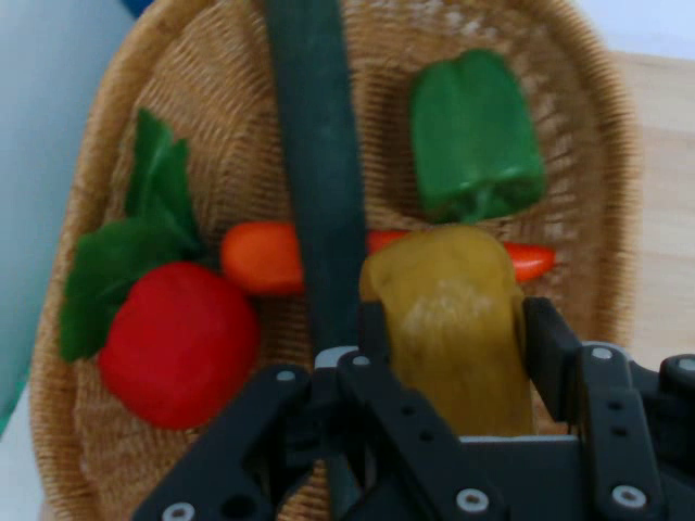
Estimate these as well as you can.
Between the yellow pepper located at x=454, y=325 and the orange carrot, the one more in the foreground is the yellow pepper.
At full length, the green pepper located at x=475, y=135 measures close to 82 mm.
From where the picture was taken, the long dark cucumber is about 304 mm away.
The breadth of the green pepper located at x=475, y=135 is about 57 mm.
